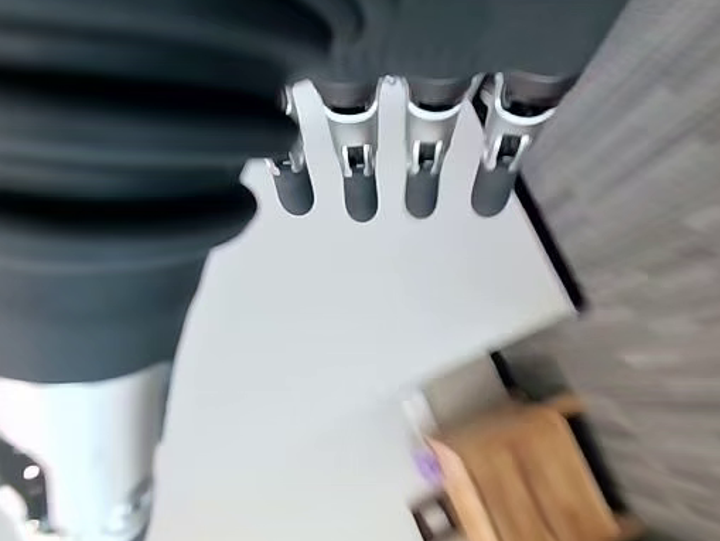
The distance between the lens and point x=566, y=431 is 1.138 m.
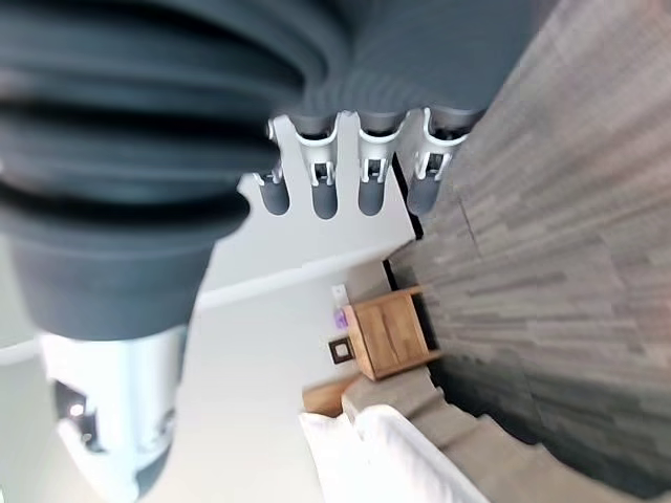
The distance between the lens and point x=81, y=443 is 0.112 m.
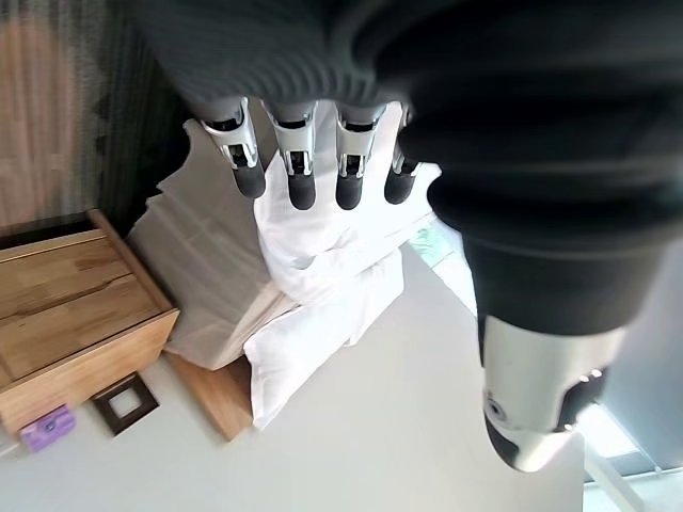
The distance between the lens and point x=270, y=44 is 0.069 m.
